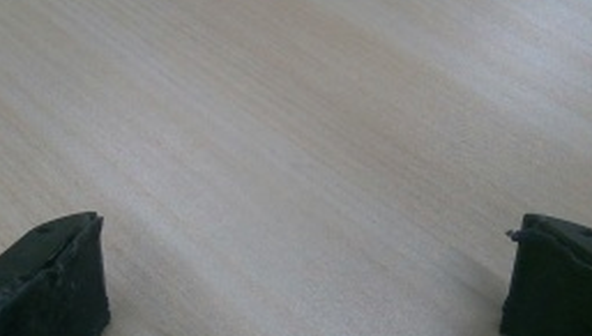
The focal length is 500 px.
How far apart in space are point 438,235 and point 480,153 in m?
0.026

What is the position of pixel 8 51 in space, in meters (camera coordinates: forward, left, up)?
(0.135, 0.080, 0.032)

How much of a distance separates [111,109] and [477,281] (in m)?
0.096

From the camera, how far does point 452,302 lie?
0.105 metres

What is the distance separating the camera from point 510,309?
0.325 ft

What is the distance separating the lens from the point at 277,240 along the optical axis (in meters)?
0.110

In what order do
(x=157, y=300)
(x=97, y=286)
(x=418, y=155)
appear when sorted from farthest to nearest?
1. (x=418, y=155)
2. (x=157, y=300)
3. (x=97, y=286)

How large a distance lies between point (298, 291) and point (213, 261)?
19 millimetres

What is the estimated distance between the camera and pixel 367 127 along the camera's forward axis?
12.8 centimetres

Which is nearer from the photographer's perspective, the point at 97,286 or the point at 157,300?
the point at 97,286

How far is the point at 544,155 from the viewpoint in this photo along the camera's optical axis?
12.7 cm

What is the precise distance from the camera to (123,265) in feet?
0.342

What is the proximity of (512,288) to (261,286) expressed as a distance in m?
0.048

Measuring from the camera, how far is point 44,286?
6.4 cm

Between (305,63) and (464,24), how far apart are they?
0.160 feet

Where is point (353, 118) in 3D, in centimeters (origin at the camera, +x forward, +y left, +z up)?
(13.0, -1.4, 1.2)

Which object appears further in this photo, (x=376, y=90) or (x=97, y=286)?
(x=376, y=90)

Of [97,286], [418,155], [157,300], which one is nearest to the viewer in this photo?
[97,286]

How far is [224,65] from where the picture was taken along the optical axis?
0.137 m

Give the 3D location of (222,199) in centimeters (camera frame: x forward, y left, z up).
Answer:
(11.5, 1.7, -0.7)

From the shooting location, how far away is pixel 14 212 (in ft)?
0.359

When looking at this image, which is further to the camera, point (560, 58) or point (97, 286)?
point (560, 58)

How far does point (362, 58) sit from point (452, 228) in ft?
0.176
